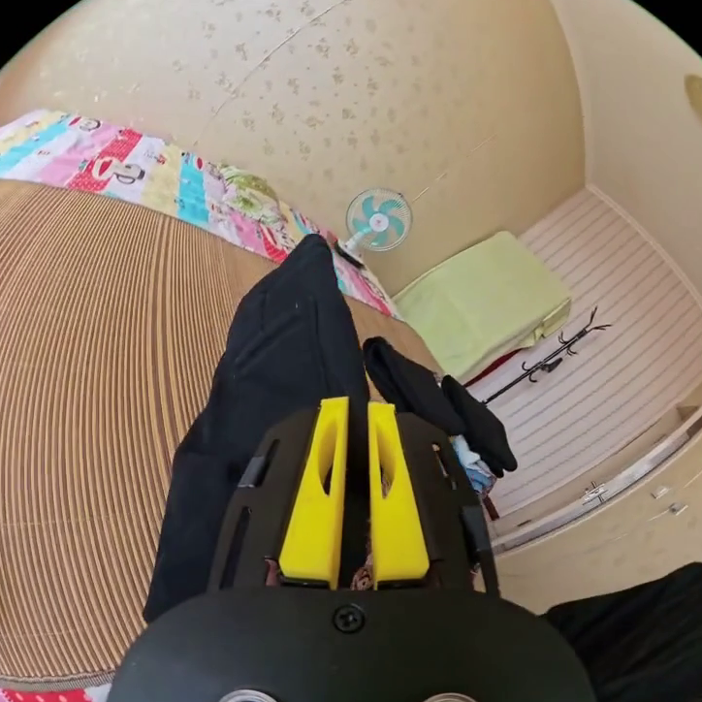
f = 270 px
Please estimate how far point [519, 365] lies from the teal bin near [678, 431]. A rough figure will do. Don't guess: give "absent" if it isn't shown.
absent
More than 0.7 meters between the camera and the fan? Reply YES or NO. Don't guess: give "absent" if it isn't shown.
YES
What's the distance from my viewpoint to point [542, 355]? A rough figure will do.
2.2 meters
